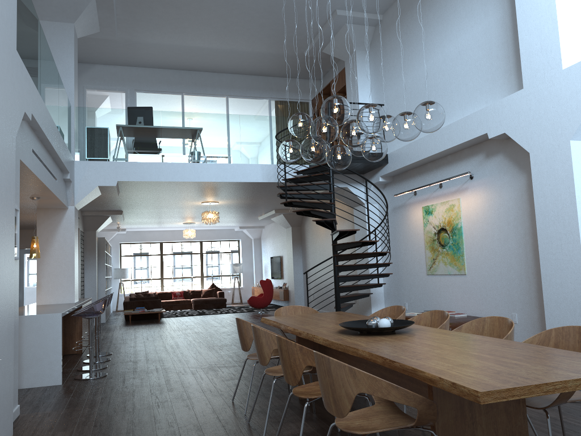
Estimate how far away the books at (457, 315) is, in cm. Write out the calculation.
Endpoints: (449, 315), (467, 315)
Real span ≈ 26.7 cm
Span in the image = 467 - 449 = 18 px
Focal length ≈ 500 px
Depth = focal length * real span / span in the image = 500 * 26.7 / 18 = 741.7 cm
